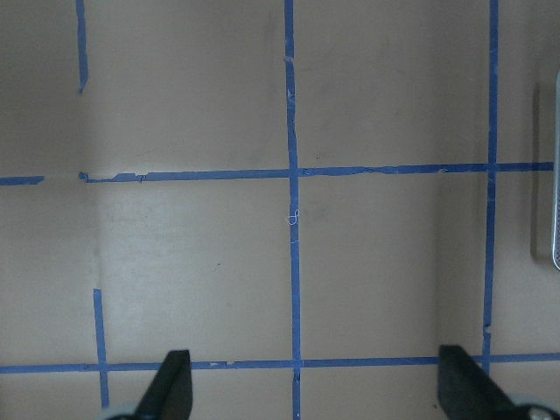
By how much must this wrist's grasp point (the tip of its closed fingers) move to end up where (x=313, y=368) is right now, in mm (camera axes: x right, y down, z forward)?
(29, 143, 355)

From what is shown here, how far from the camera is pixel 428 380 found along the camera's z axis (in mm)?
516

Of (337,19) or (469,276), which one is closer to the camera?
(337,19)

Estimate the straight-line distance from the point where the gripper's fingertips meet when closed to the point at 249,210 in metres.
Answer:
0.343

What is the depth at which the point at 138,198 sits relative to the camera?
0.494 m

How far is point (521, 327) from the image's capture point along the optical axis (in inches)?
20.04

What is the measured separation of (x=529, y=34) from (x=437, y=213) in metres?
0.233

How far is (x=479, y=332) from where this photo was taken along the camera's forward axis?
510 mm

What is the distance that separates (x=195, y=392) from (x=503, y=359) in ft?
1.291

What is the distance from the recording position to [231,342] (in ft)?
1.680

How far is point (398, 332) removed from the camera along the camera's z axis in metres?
0.510

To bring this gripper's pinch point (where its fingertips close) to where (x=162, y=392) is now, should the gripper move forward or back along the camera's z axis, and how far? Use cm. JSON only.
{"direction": "back", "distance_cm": 4.4}

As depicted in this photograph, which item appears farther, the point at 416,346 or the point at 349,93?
the point at 416,346

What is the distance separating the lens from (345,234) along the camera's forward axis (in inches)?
19.60

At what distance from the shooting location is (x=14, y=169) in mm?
491

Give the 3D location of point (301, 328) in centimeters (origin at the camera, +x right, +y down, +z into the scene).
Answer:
(2.5, 14.9, 51.0)

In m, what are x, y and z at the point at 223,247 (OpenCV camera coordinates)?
(-0.071, 0.046, 0.500)

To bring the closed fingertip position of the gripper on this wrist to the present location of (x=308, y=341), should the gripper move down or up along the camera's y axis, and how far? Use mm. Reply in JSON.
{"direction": "down", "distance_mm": 108}

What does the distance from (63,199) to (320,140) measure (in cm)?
32.0

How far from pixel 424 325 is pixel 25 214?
20.13 inches

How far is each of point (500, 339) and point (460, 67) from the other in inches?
13.33

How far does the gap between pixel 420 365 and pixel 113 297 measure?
0.395 metres

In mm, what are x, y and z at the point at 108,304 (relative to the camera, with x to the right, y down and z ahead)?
(-216, 117, 507)

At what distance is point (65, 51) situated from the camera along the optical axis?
1.563ft

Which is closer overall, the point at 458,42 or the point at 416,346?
the point at 458,42
